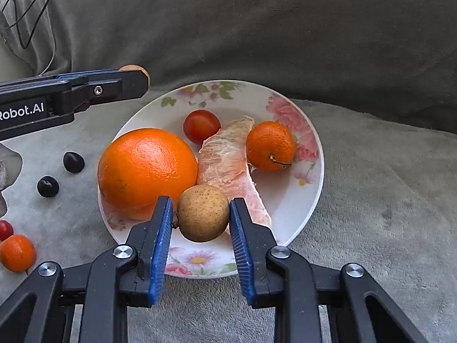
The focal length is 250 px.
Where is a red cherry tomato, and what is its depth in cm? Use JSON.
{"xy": [201, 125], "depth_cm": 21.0}
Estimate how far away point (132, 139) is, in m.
0.160
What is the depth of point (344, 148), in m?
0.189
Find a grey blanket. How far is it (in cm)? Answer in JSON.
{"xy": [351, 7], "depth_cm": 15.8}
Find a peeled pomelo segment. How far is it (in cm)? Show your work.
Position in the image: (221, 154)
Edge pixels: (197, 181), (249, 172)
Size in pixels = sqrt((249 - 197)^2 + (181 - 172)^2) = 53 px
True size: about 3.6 cm
Depth = focal length * true size / size in pixels = 250 * 3.6 / 53 = 17.0 cm
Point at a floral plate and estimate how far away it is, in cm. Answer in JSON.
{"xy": [290, 195], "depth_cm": 15.7}
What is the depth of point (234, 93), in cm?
22.7
